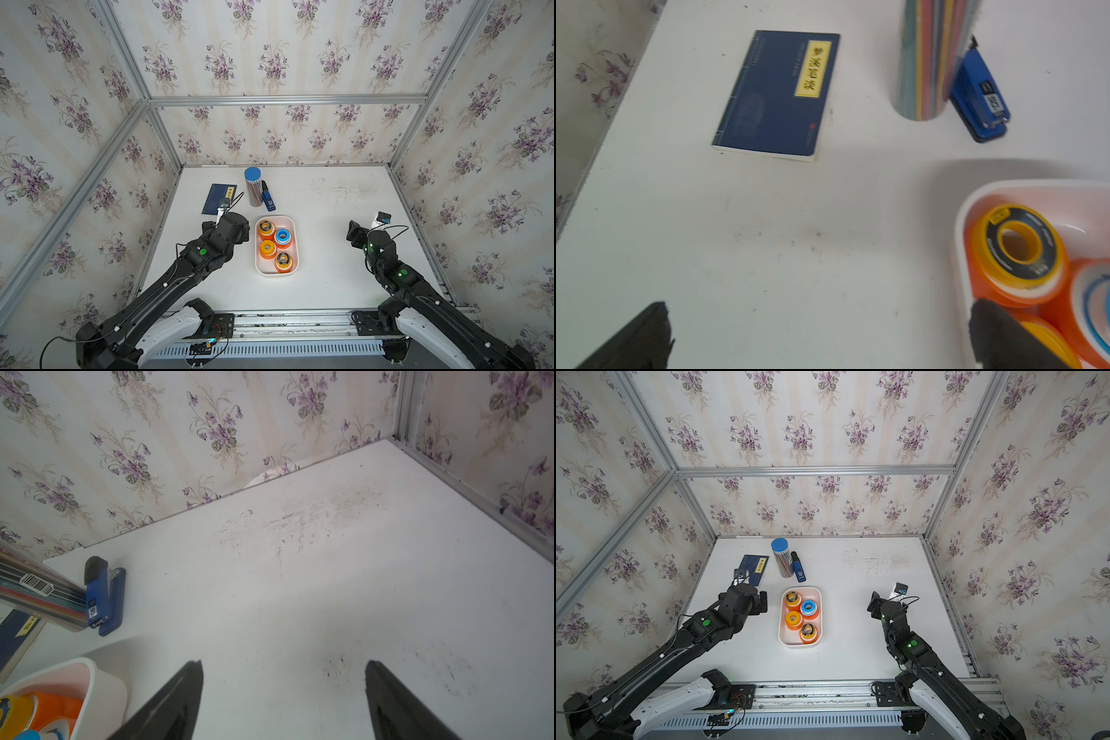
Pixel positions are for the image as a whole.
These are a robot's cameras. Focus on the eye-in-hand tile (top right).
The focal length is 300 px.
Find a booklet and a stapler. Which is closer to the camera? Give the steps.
Booklet: pixel (777, 97), depth ≈ 38.4 cm
Stapler: pixel (981, 101), depth ≈ 31.3 cm
Depths: 31.3 < 38.4
Closer: stapler
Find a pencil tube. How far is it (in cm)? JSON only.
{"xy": [938, 21], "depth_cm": 24.3}
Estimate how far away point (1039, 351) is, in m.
0.07
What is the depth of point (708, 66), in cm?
43.1
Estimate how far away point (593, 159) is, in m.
0.38
